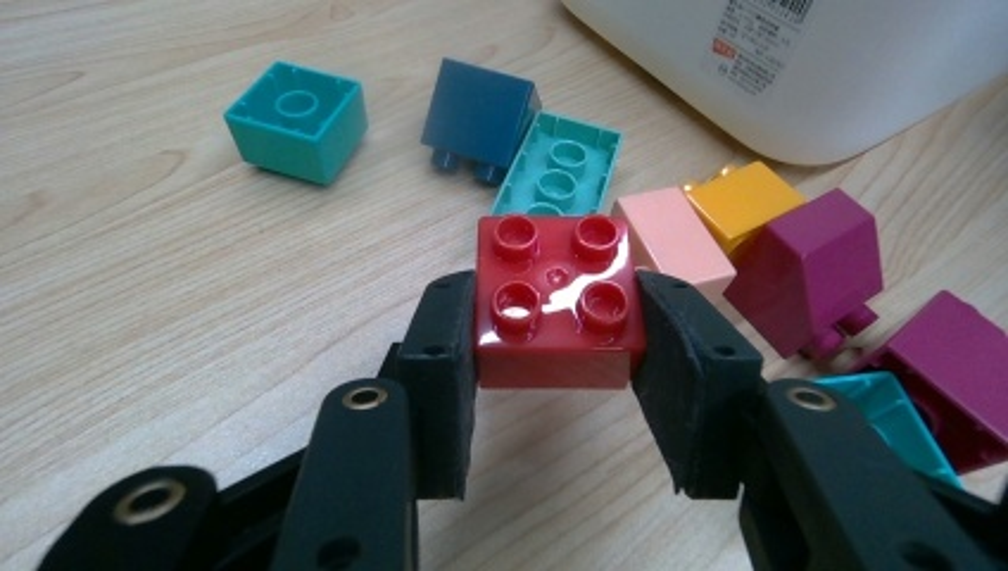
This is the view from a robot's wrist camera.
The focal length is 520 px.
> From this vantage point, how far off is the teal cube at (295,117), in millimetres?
That's 162mm.
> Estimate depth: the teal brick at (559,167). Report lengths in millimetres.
Somewhere near 174mm.
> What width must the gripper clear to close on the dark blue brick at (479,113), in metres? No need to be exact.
0.03m wide.
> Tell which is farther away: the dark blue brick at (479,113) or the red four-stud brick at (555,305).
The dark blue brick lies farther out.
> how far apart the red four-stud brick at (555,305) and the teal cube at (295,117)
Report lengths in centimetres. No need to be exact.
I'd say 11cm.
